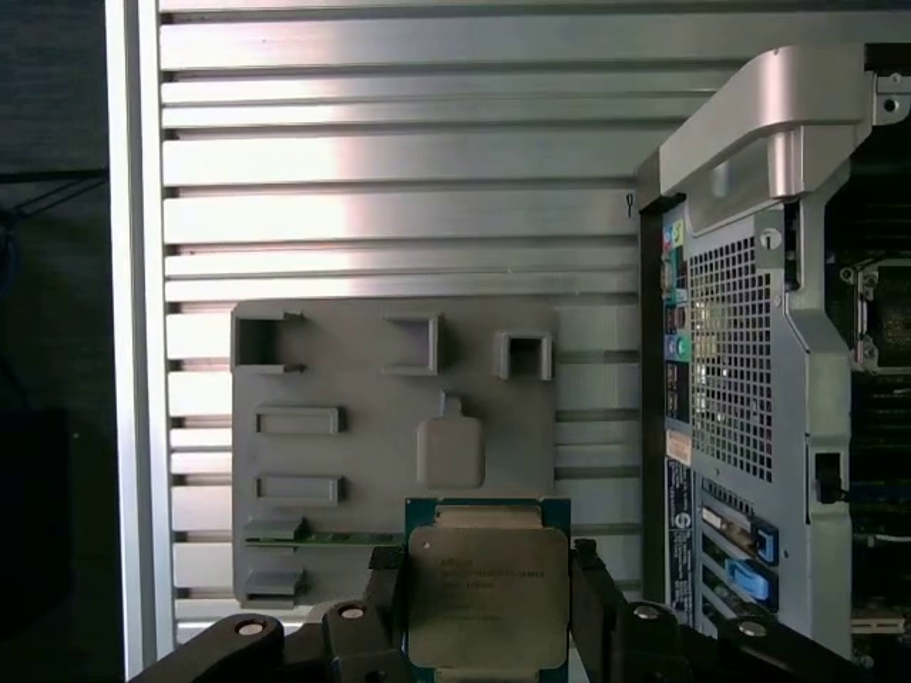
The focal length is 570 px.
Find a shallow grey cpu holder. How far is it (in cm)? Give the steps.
Pixel: (375, 404)
Edge pixels: (234, 453), (553, 450)
Apparent size = sqrt((553 - 234)^2 + (453 - 450)^2) = 319 px
Physical size: about 21.6 cm
Distance from the camera = focal length * physical size / apparent size = 570 * 21.6 / 319 = 38.6 cm
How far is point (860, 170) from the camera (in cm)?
35.9
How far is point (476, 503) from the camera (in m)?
0.170
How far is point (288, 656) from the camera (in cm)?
10.4
